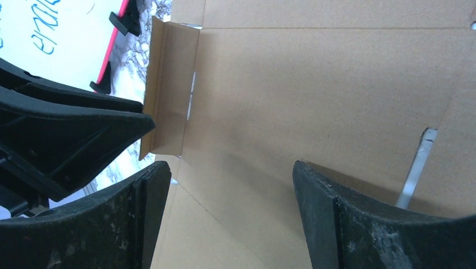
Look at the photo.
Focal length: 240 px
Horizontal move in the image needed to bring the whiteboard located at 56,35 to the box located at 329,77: right.
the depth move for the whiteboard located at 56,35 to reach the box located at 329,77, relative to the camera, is closer
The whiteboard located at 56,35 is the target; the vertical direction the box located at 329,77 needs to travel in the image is up.
